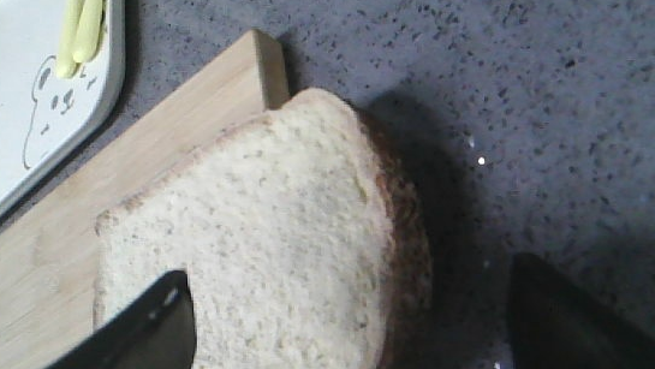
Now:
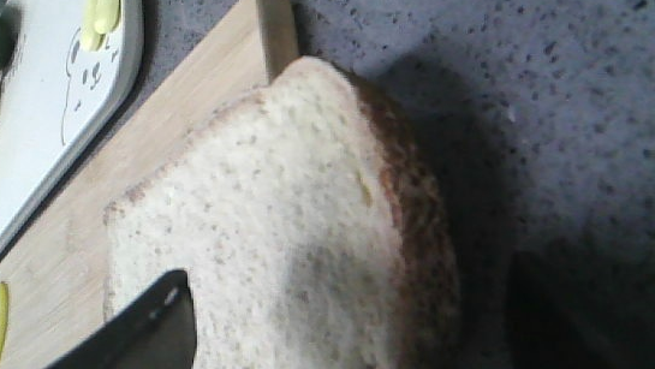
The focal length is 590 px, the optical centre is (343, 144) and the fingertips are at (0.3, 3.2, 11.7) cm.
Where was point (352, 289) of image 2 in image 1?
[349, 266]
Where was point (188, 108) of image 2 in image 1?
[179, 132]
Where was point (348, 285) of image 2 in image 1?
[346, 264]
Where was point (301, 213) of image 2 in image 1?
[304, 210]
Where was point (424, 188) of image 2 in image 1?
[408, 191]
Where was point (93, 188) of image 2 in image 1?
[67, 204]
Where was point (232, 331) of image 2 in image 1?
[235, 310]
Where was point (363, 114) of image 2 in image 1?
[363, 133]
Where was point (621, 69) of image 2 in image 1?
[555, 109]
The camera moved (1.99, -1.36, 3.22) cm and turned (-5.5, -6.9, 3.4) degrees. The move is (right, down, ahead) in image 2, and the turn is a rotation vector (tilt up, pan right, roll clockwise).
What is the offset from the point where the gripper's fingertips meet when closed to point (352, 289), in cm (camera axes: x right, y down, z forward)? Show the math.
Match in image 1: (349, 266)
Lens distortion: small
Corrected for the turn = (349, 266) rotated by (5.5, 6.9, -3.4) degrees = (425, 206)
Disparity in y = 206 - 289 = -83 px
Pixels from centre = 206 - 144 = 62 px
Depth = (focal length * move down - pixels from centre * move ahead) / disparity = (590 * (-1.36) - 62 * 3.22) / (-83) = (-802.4 - 199.64) / (-83) = -1002.04 / (-83) = 12.1 cm
Right of the camera = (x - centre x) * depth / focal length = (352 - 343) * 12.1 / 590 = 0.2 cm
Down from the camera = (y - centre y) * depth / focal length = (289 - 144) * 12.1 / 590 = 3.0 cm
Offset = (right, down, depth) - fingertips = (0.2, 3.0, 12.1) - (0.3, 3.2, 11.7) = (-0.1, -0.2, 0.4) cm
Between the fingers? yes
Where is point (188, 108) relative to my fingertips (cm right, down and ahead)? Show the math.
Match in image 1: (179, 132)
Lens distortion: small
Corrected for the turn = (179, 132) rotated by (5.5, 6.9, -3.4) degrees = (251, 84)
Disparity in x = 251 - 188 = 63 px
Pixels from centre = 251 - 343 = -92 px
Depth = (focal length * move right - pixels from centre * move ahead) / disparity = (590 * 1.99 - (-92) * 3.22) / 63 = (1174.1 - (-296.24)) / 63 = 1470.34 / 63 = 23.3 cm
Right of the camera = (x - centre x) * depth / focal length = (188 - 343) * 23.3 / 590 = -6.1 cm
Down from the camera = (y - centre y) * depth / focal length = (108 - 144) * 23.3 / 590 = -1.4 cm
Offset = (right, down, depth) - fingertips = (-6.1, -1.4, 23.3) - (0.3, 3.2, 11.7) = (-6.4, -4.6, 11.6) cm
Between the fingers? no
